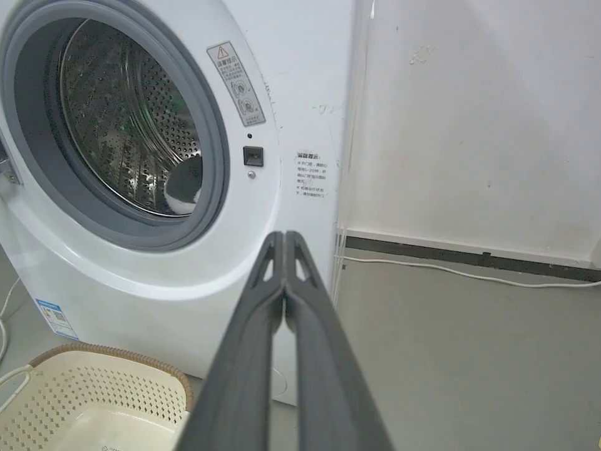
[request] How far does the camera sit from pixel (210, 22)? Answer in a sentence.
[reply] Pixel (210, 22) sits about 27.3 centimeters away.
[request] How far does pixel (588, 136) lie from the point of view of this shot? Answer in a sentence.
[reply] That's 69.7 centimeters.
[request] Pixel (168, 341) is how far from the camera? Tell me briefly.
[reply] Approximately 53.6 centimeters.
